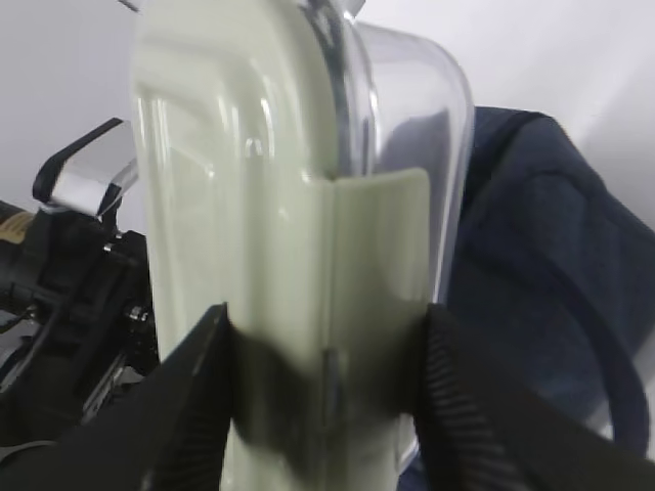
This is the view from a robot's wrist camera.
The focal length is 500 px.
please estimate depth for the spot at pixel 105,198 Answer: The camera is 23.5 cm from the spot at pixel 105,198.
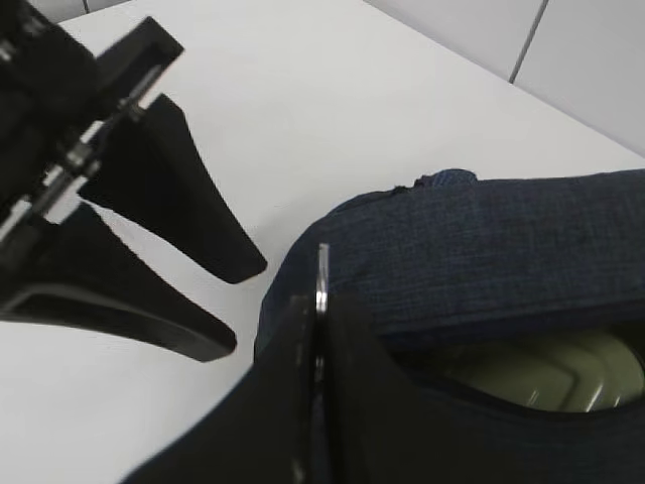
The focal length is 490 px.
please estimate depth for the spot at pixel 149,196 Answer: The camera is 20.6 cm from the spot at pixel 149,196.
